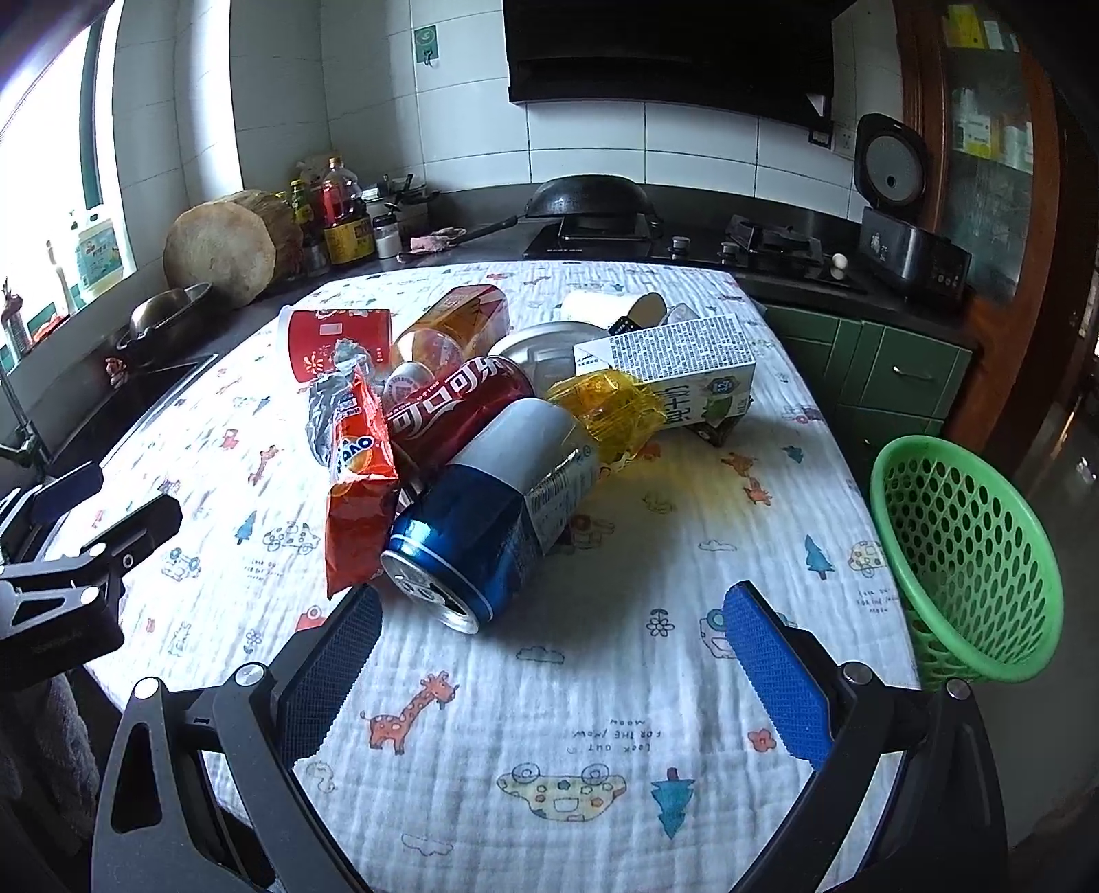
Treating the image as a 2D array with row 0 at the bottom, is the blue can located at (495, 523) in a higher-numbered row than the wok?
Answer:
no
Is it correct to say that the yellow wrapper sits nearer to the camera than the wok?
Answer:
yes
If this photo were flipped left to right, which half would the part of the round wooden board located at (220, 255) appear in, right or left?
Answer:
right
